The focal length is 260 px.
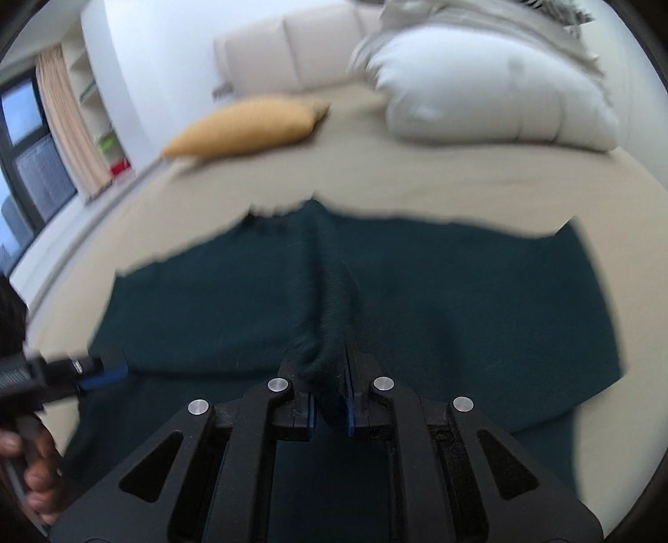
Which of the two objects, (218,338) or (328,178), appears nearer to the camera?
(218,338)

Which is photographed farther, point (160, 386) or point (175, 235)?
point (175, 235)

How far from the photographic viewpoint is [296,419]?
6.7cm

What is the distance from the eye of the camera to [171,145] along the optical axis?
0.575 m

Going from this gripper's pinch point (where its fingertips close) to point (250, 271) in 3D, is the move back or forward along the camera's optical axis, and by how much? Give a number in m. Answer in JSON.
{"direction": "forward", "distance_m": 0.109}

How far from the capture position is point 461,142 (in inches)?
15.85

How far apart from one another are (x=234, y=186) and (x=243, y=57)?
171.4 cm

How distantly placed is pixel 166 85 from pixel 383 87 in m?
2.209

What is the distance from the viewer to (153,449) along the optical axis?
0.045 metres

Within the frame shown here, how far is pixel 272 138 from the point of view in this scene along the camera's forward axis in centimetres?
55.3

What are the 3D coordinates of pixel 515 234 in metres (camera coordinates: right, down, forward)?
(0.201, -0.039, 0.218)

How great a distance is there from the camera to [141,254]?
1.100 ft

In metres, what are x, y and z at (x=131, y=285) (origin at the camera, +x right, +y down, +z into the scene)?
(-0.257, 0.019, 0.272)

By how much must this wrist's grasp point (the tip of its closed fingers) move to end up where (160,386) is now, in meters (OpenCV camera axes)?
(-0.138, 0.058, 0.038)

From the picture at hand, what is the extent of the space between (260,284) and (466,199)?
24.5cm

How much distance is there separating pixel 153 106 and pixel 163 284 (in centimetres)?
226.3

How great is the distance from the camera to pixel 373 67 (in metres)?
0.363

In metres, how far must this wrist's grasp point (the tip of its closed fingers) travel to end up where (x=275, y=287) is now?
0.100

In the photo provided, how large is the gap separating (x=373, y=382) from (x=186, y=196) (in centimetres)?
52.1

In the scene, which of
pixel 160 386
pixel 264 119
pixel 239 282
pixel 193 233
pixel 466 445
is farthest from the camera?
pixel 264 119

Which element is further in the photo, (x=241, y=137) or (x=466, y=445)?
(x=241, y=137)

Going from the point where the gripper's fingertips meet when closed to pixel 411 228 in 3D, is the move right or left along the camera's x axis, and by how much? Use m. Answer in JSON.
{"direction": "right", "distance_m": 0.083}

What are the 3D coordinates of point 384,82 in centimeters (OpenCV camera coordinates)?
(10.2, -33.1, 35.8)

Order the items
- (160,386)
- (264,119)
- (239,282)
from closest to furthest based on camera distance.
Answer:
(160,386)
(239,282)
(264,119)

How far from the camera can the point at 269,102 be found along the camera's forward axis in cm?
55.3

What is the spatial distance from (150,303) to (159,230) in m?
0.193

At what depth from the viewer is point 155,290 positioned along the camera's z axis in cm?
25.4
